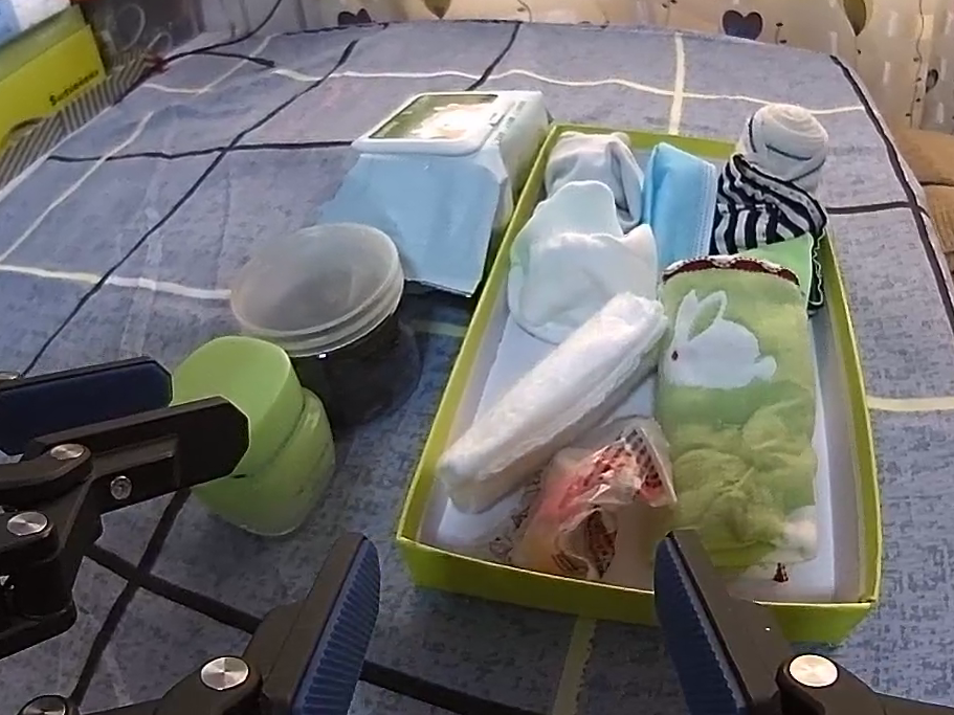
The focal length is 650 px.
Left or right: which way does the crinkly pink packet travel to reach the rolled sock at x=785, y=134 in this shot?
[a] left
[b] right
Answer:
[b]
I need the rolled sock at x=785, y=134 at the rolled white cloth at x=557, y=390. Do I move it left or right in the picture?
[a] left
[b] right
Answer:
[a]
With the camera as the reference point, is the crinkly pink packet farther or closer than the rolled sock at x=785, y=134?
[a] farther
[b] closer
Answer:
[b]
Please say whether the rolled white cloth at x=557, y=390 is narrow enough for gripper fingers that open to 1 cm.
[a] No
[b] Yes
Answer:
[a]
